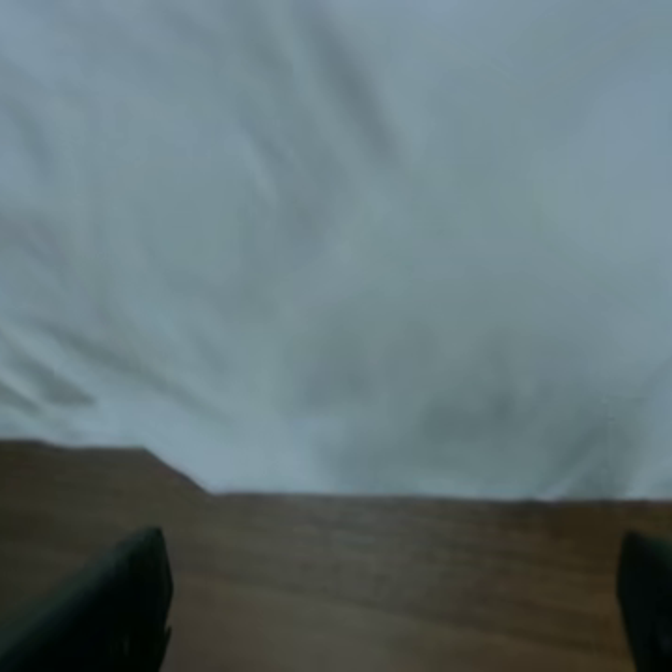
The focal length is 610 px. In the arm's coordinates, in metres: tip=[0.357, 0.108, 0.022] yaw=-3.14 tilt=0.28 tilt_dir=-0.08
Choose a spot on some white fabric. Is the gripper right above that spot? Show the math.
White fabric: pixel (473, 249)
Where the gripper would land: (453, 439)
Offset right in the image: about 0.002 m
Offset up in the image: about 0.040 m
Image right, in the arm's axes = (cos(yaw), sin(yaw)) = (cos(-3.14), sin(-3.14)) = (-1.000, -0.002)
Image up, in the arm's axes = (-sin(yaw), cos(yaw)) = (0.002, -1.000)
Move = offset right * image right + offset up * image up = 0.002 * (-1.000, -0.002) + 0.040 * (0.002, -1.000) = (-0.002, -0.040) m
New position = tip + move = (0.357, 0.108) + (-0.002, -0.040) = (0.355, 0.068) m
Distance to move = sqrt((-0.002)^2 + (-0.040)^2) = 0.040 m
Lined up (within 0.02 m)? 0.040 >= 0.02, so no
